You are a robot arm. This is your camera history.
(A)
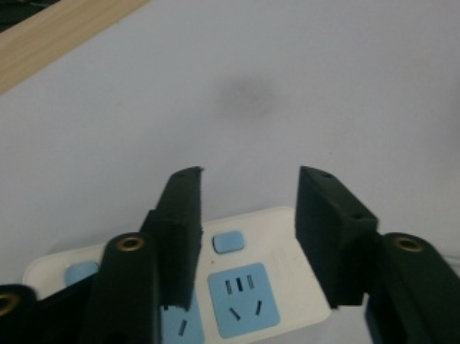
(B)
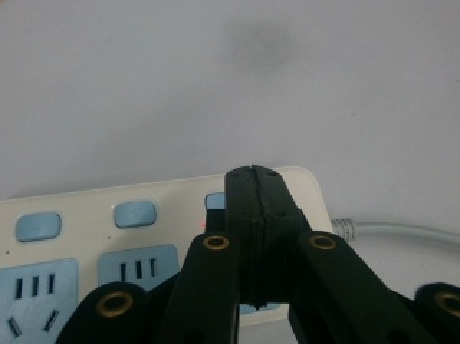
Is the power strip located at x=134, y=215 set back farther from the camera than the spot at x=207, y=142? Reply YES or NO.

NO.

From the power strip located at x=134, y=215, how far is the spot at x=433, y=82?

9.4 inches.

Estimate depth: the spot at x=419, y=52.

9.9 inches.

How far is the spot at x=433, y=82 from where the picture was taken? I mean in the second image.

9.4 inches.

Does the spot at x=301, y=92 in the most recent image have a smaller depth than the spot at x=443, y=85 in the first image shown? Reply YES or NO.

YES.

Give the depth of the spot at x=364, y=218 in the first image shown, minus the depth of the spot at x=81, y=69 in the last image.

-5.4 inches.

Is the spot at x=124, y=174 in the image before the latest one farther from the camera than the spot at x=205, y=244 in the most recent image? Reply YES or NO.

YES.

